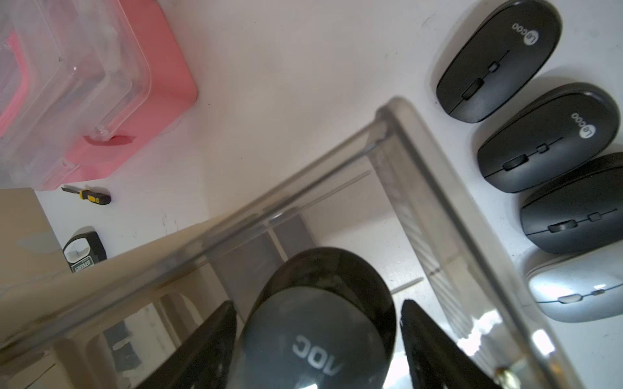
Do you disagree or agree: the gripper isn't to the left of the dark oval mouse at [572, 214] in the wrist camera image.
Answer:
Disagree.
With the camera held level facing north, which way from centre lies the dark oval mouse at [572, 214], west or east?
Answer:
East.
Turn the image a quarter turn anticlockwise: which of the dark oval mouse at [572, 214] or the black mouse at [509, 47] is then nearer the right-hand edge?
Answer:
The dark oval mouse.
